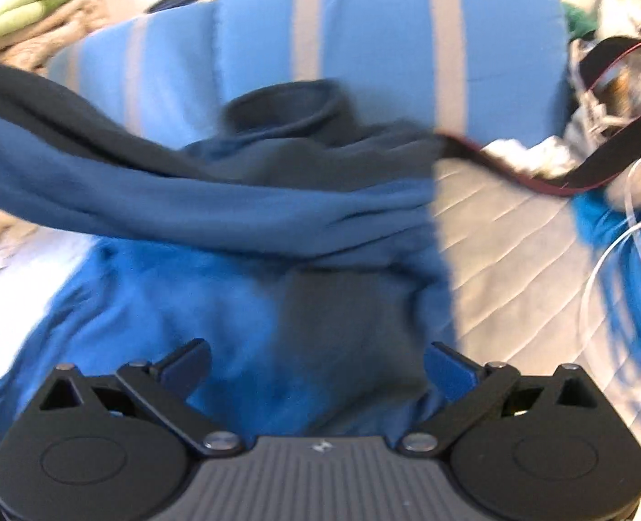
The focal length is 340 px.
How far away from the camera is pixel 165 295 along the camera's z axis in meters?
0.324

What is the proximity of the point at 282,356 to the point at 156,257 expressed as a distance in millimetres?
213

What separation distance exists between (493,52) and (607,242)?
297 millimetres

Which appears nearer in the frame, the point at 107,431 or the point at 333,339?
the point at 107,431

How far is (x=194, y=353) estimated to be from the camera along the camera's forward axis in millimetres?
108

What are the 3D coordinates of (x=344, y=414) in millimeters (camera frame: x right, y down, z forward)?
(15, 97, 197)

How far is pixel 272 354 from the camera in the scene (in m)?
0.239

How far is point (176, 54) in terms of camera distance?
52.7 cm

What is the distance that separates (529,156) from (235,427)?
18.58 inches

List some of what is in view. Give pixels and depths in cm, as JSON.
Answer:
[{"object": "striped pillows", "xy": [368, 32], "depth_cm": 41.4}, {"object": "blue fleece jacket", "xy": [213, 310], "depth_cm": 29.3}, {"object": "quilted bed", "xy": [518, 246], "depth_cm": 33.2}]

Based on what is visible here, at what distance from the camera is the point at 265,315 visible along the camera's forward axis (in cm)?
27.1

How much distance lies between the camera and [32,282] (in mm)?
430

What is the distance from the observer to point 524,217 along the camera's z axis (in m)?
0.361

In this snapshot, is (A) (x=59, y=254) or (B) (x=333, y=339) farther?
(A) (x=59, y=254)

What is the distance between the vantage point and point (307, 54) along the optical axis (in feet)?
1.506

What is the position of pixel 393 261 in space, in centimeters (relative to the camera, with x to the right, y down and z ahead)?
(6.2, 0.1, 28.2)

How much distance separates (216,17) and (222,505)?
2.310 ft

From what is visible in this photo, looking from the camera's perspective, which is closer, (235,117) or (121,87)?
(235,117)
